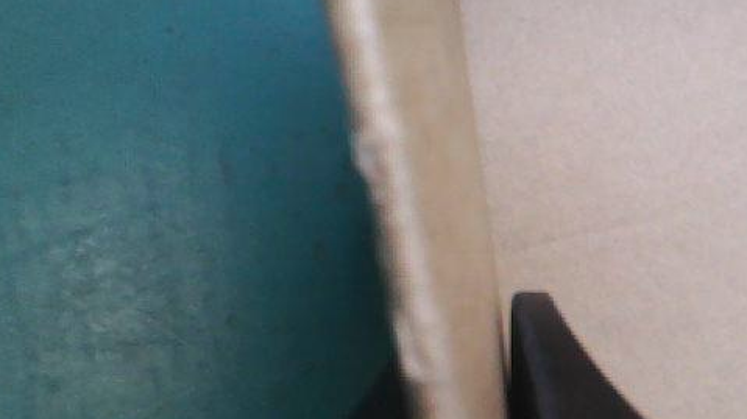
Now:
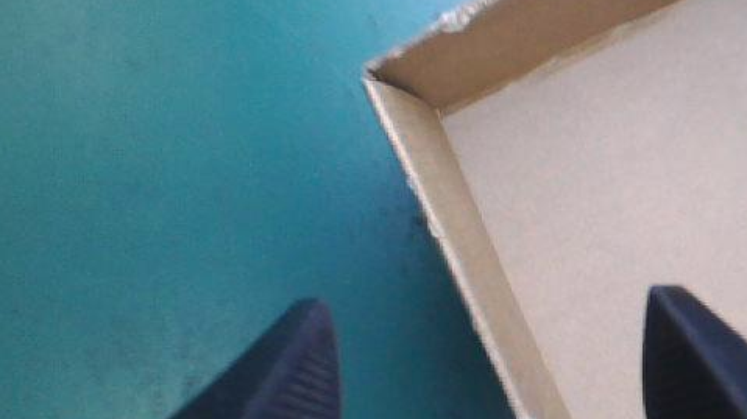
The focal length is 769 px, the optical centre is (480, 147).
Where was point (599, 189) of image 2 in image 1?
[667, 126]
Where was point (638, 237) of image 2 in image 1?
[724, 231]
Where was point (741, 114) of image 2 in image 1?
out of view
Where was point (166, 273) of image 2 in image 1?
out of view
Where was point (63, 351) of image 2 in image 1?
out of view
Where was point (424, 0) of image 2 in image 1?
out of view
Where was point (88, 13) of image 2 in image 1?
out of view
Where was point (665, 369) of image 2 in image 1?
on the gripper
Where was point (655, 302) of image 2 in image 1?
on the gripper
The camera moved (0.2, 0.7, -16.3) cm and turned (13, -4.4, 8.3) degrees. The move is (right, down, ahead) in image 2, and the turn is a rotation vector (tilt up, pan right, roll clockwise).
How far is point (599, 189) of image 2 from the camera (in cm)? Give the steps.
Match in image 1: (667, 126)
Lens distortion: small
With the camera's turn undone = (667, 126) rotated by (-13, 4.4, -8.3) degrees = (742, 271)
Parallax in x = 742 - 599 = 143 px
Pixels from centre = 742 - 480 = 262 px
Depth = (focal length · move right - pixels from centre · move ahead) / parallax = (769 · 0.2 - 262 · (-16.3)) / 143 = (153.8 - (-4270.6)) / 143 = 4424.4 / 143 = 30.9 cm
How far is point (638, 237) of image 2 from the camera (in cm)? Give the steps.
Match in image 1: (724, 231)
Lens distortion: small
With the camera's turn undone = (724, 231) rotated by (-13, 4.4, -8.3) degrees = (828, 375)
Parallax in x = 828 - 638 = 190 px
Pixels from centre = 828 - 480 = 348 px
Depth = (focal length · move right - pixels from centre · move ahead) / parallax = (769 · 0.2 - 348 · (-16.3)) / 190 = (153.8 - (-5672.4)) / 190 = 5826.2 / 190 = 30.7 cm
